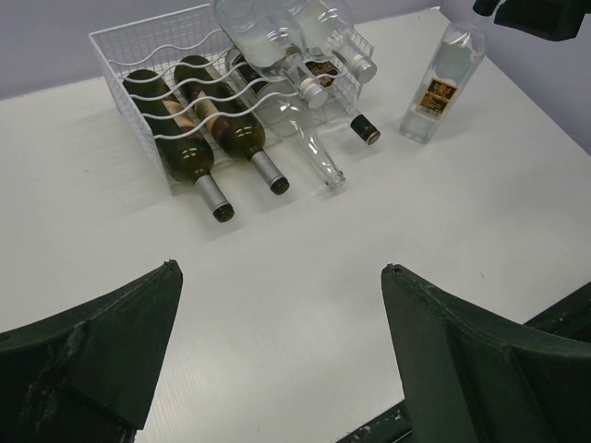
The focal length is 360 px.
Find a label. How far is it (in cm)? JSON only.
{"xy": [436, 101], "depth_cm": 59.0}
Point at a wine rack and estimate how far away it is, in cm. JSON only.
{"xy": [150, 43], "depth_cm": 58.3}
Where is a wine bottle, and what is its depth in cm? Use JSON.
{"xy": [187, 156], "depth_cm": 51.5}
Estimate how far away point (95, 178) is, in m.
0.562
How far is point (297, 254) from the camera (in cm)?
54.0
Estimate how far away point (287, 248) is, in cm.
54.2
